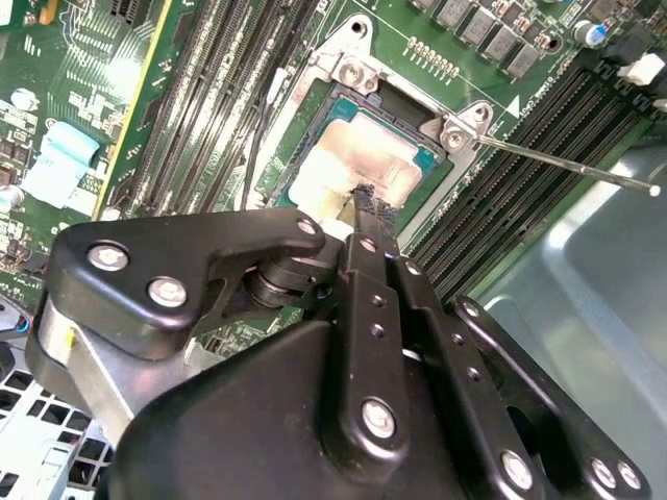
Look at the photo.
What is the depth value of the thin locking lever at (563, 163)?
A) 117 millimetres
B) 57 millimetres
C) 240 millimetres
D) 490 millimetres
A
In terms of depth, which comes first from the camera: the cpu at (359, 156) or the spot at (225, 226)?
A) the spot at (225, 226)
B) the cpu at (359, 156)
A
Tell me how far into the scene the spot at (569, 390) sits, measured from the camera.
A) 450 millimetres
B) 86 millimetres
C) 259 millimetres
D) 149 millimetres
D
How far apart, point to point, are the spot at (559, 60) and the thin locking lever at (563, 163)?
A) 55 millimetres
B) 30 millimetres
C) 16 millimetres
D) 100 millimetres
A
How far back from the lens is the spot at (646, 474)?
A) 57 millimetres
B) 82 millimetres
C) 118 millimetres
C
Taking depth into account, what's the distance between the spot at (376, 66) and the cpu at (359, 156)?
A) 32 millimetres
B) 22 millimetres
A
